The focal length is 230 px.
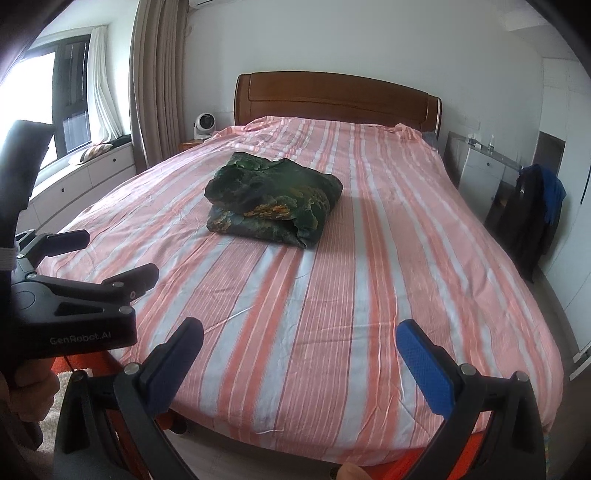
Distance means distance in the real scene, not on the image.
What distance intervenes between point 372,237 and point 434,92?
192.5cm

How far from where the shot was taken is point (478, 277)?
1.447ft

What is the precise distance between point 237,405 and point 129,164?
252.2cm

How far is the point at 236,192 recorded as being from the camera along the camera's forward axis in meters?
0.47

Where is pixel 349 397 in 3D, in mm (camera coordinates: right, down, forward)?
(66, 182, 237)

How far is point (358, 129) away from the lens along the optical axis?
151.3 cm

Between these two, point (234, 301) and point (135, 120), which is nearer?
point (234, 301)

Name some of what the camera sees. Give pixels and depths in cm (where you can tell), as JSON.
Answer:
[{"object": "dark green patterned garment", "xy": [273, 199], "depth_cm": 46.8}, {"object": "window bench", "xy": [84, 177]}, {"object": "bed", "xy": [332, 287], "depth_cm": 38.9}]

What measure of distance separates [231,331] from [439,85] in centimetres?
233.2

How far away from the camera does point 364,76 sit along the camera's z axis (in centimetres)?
146.2

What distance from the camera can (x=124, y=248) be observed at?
0.47 m

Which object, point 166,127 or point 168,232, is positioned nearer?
point 168,232

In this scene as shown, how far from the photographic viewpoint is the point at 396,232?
22.09 inches

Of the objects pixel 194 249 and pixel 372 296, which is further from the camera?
pixel 194 249

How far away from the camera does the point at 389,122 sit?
153.8 centimetres

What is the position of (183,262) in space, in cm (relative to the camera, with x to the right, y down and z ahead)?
(-24.0, 1.9, 43.4)

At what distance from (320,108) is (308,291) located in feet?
5.86

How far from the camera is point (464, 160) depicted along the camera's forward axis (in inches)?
51.22
